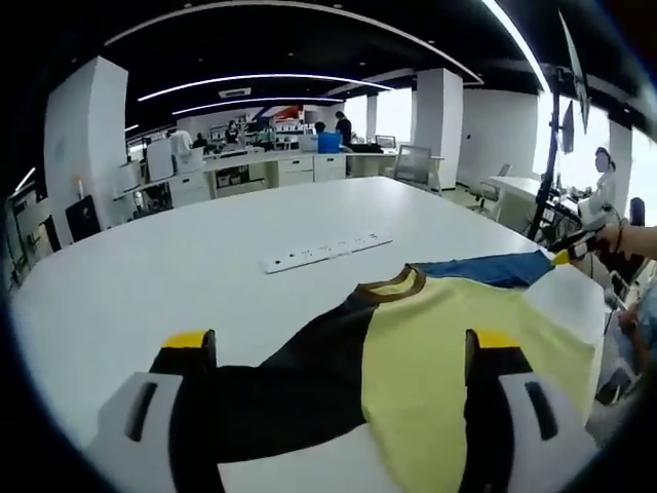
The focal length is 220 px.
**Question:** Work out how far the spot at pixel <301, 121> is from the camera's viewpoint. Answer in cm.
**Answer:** 525.0 cm

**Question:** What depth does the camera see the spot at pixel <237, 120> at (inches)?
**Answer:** 202.3 in

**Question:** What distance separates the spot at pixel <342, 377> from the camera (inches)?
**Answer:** 8.1 in

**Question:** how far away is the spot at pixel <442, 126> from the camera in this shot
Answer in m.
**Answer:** 3.381 m

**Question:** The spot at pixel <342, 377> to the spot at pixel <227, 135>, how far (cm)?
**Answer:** 610.0 cm

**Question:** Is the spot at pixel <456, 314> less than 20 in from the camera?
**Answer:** yep

